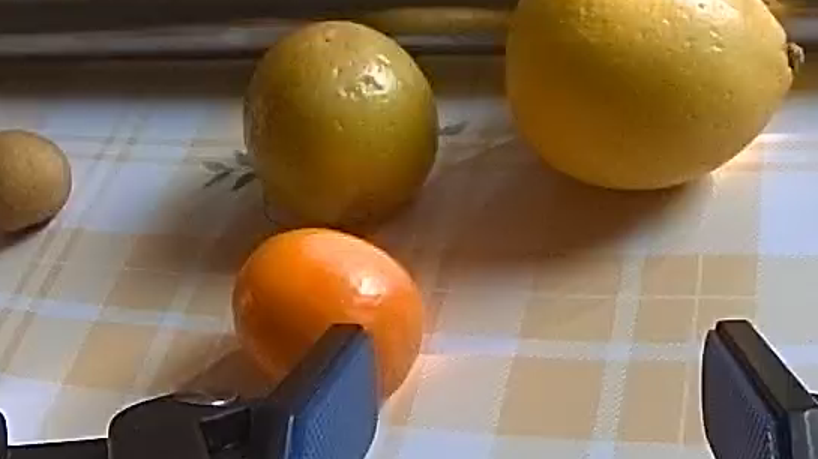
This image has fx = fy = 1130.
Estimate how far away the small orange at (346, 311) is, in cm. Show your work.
Real size: about 3.9 cm
Edges: (233, 291), (423, 325)
Size in the image = sqrt((423 - 233)^2 + (325 - 291)^2) = 193 px
Depth = focal length * real size / size in the image = 1130 * 3.9 / 193 = 22.8 cm
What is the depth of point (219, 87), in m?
0.316
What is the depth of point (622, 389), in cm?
21.8
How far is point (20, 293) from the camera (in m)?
0.263
